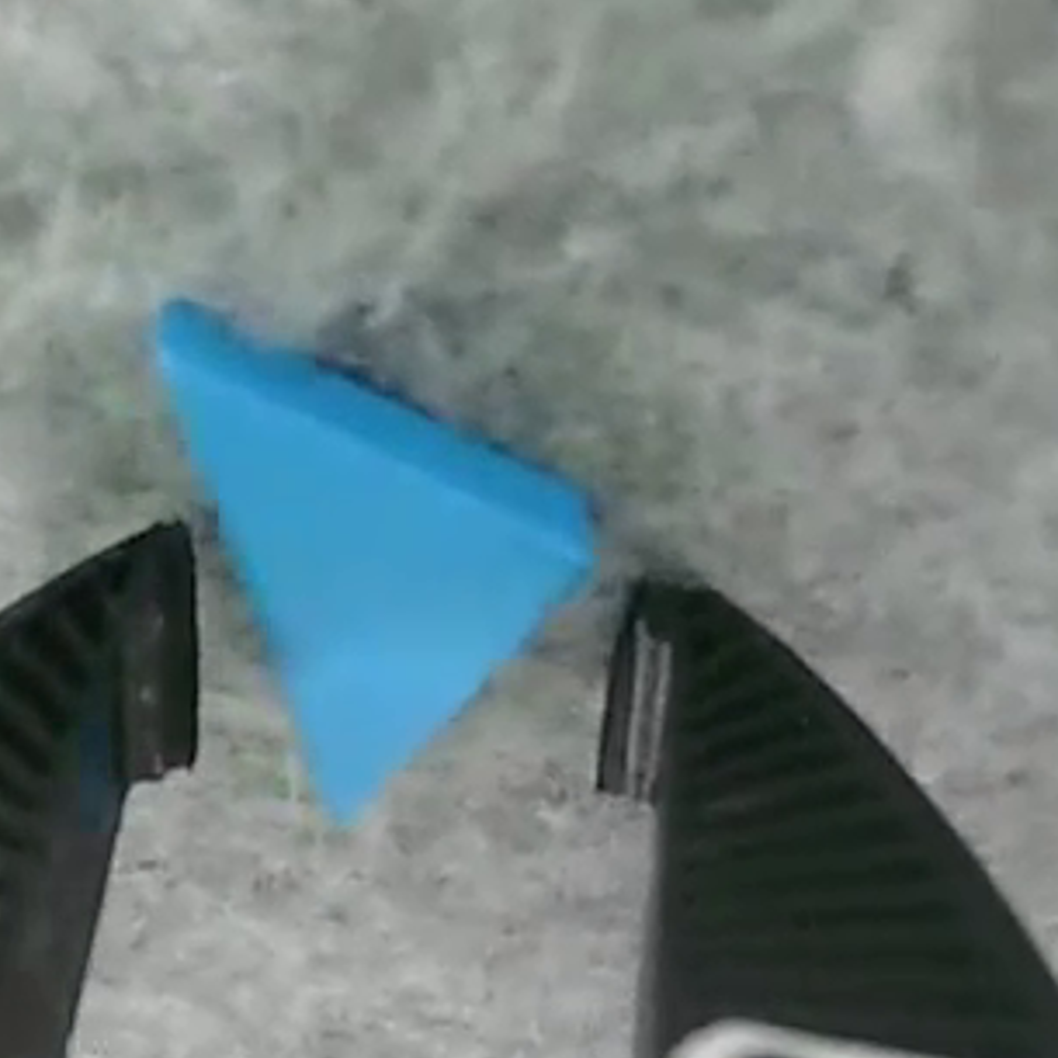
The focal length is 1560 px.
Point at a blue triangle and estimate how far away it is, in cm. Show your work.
Position in the image: (376, 546)
Edge pixels: (238, 567), (520, 461)
Size in the image = √((520 − 238)² + (567 − 461)²) = 301 px
Real size ≈ 2.2 cm
Distance = focal length × real size / size in the image = 1560 × 2.2 / 301 = 11.4 cm
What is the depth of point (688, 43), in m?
0.095
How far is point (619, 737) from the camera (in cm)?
11.6
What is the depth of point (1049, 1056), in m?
0.078
